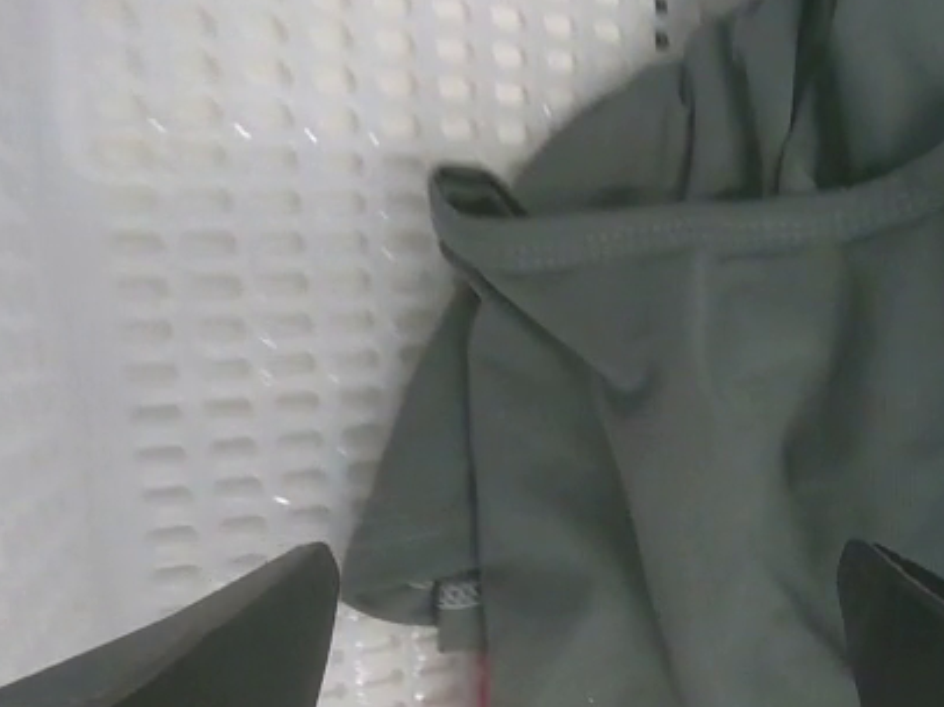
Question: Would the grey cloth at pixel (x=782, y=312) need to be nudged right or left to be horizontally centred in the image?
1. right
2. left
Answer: 2

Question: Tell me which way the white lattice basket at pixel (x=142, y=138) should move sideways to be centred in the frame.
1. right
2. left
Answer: 1

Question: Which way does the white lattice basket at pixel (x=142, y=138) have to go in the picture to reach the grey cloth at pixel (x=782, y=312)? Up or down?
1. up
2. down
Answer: 2

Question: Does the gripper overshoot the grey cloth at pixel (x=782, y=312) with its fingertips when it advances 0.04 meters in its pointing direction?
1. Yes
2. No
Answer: 2

